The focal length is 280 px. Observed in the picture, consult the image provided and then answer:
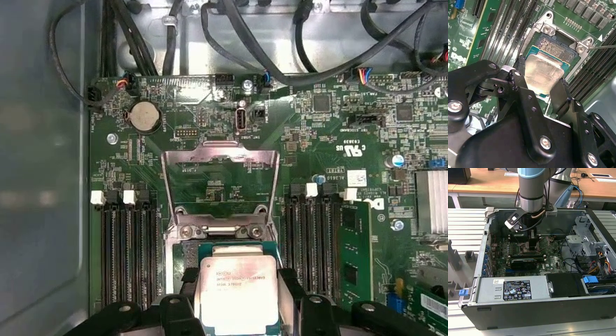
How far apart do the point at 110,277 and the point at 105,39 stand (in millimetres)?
173

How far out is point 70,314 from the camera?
170 millimetres

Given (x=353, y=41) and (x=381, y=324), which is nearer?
(x=381, y=324)

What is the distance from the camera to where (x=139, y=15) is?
0.21 meters

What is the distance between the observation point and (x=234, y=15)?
13.6cm

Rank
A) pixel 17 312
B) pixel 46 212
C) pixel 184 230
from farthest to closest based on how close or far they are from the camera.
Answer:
pixel 184 230 > pixel 46 212 > pixel 17 312

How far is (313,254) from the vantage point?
0.608 ft

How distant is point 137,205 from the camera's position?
184 mm

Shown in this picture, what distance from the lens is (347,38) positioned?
0.21m

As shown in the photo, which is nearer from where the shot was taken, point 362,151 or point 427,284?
point 427,284

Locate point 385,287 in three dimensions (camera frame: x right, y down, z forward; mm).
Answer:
(111, 79, 187)

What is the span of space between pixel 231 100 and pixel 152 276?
13.1cm

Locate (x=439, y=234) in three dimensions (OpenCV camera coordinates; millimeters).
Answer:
(149, 43, 188)

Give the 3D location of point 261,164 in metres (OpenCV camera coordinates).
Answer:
(0.027, -0.004, 0.190)

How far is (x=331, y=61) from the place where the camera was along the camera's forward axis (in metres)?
0.21

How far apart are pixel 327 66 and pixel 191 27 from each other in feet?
0.35

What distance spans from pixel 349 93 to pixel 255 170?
0.09 meters

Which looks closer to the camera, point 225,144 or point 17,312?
point 17,312

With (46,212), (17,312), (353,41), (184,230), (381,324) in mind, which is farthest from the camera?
(353,41)

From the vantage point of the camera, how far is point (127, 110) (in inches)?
7.42

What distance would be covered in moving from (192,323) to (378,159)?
0.543ft

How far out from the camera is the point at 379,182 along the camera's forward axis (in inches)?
7.52

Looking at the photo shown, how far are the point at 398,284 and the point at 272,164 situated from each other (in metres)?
0.11
